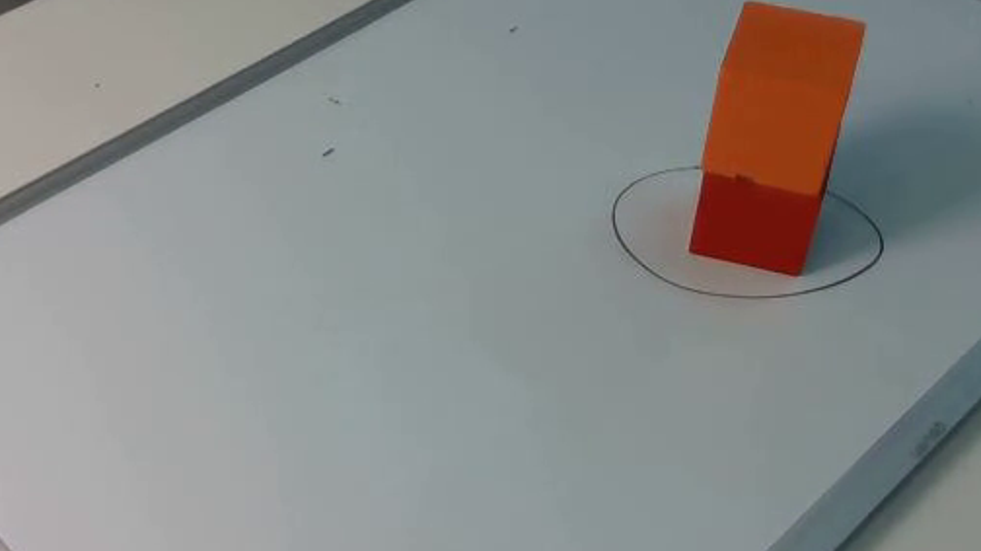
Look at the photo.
Input: What width must the gripper clear to close on the orange cube (cm)?
Output: Best guess: 5.0 cm.
Input: Length of the orange cube (cm)?
Output: 11.0 cm or so.
